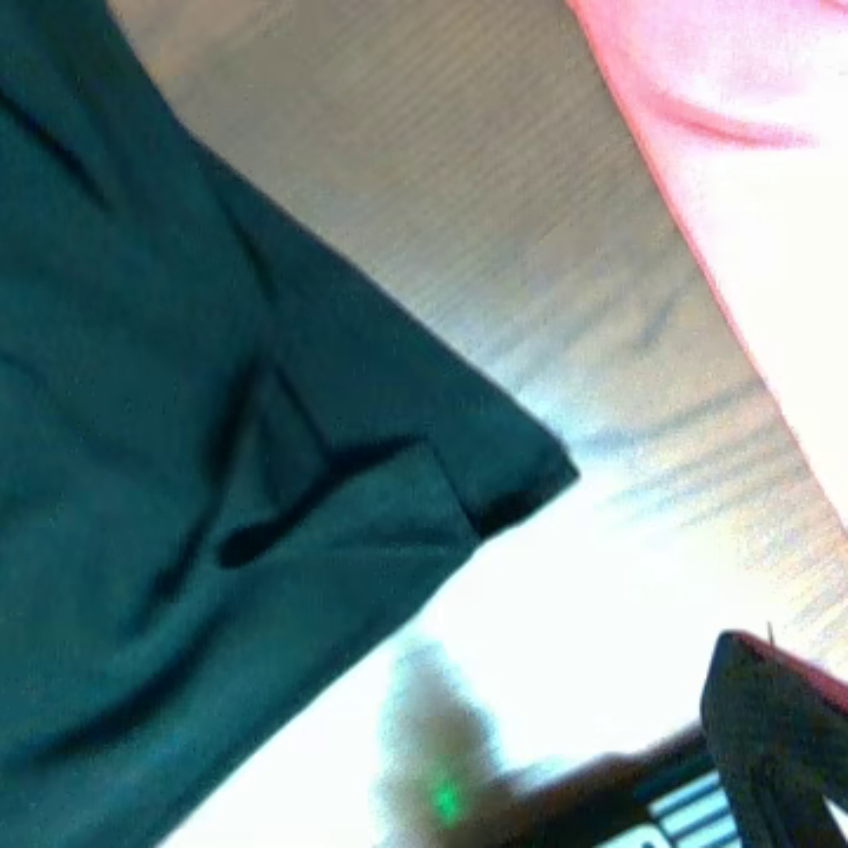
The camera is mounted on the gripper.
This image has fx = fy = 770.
Is the black garment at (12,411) on the left or right of the gripper as seen in the photo? Answer: Left
Along the approach direction, how far is the black garment past the fingertips? Answer: 19.3 cm
